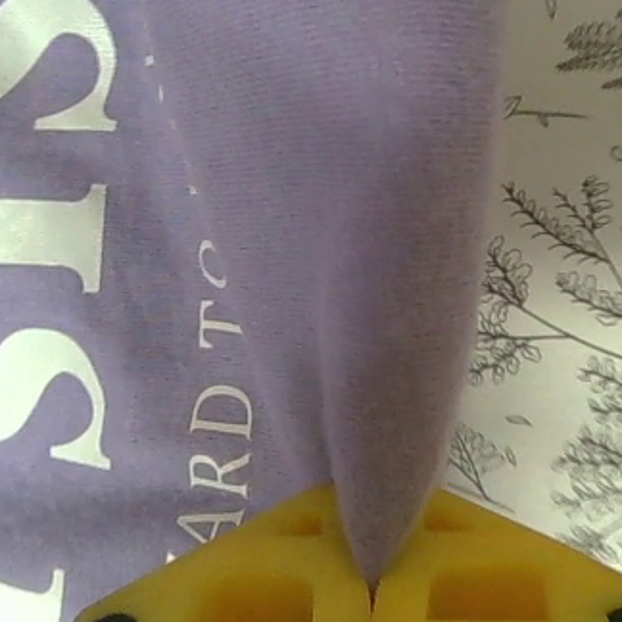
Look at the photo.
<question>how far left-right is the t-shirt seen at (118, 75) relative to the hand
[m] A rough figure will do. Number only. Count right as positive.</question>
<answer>-0.05</answer>
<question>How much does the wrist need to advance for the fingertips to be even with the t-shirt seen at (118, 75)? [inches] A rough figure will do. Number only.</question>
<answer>4</answer>
